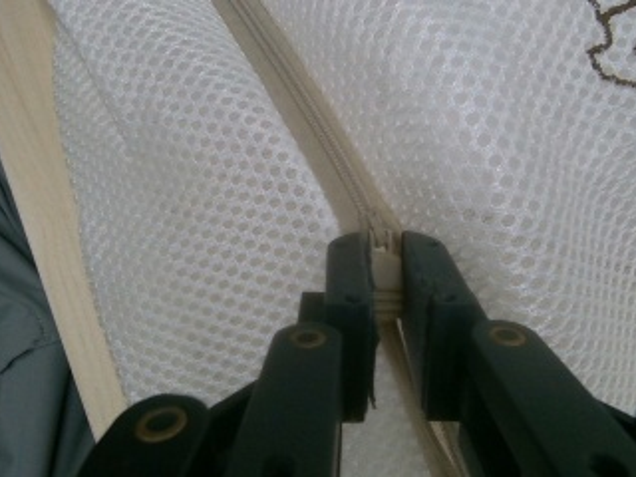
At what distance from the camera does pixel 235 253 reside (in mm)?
98

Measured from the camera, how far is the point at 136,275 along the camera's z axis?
112 mm

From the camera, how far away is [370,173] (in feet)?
0.337

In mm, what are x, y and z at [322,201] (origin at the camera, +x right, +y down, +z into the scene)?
(1, -8, 97)

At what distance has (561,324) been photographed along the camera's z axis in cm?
9.6

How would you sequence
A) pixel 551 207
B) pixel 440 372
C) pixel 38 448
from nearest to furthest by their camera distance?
pixel 440 372 < pixel 551 207 < pixel 38 448

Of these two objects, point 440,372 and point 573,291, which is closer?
point 440,372

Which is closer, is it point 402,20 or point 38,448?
point 402,20

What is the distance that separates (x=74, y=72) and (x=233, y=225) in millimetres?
69

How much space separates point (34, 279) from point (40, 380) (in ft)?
0.165

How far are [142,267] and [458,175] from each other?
83 mm

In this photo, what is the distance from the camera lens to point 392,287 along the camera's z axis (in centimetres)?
9.1

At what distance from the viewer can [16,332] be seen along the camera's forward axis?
8.60 inches

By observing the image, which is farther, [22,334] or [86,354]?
[22,334]

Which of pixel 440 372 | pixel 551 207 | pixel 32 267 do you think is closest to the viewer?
pixel 440 372

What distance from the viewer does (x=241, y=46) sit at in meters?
0.123

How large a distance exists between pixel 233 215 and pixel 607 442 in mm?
79

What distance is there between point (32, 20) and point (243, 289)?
0.565 feet

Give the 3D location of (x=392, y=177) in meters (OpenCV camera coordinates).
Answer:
(0.017, -0.014, 0.100)

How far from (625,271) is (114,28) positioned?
0.486ft

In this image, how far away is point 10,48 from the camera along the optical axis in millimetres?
188

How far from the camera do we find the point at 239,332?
0.319ft

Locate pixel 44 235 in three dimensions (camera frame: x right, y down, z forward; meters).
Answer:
(-0.104, -0.001, 0.170)
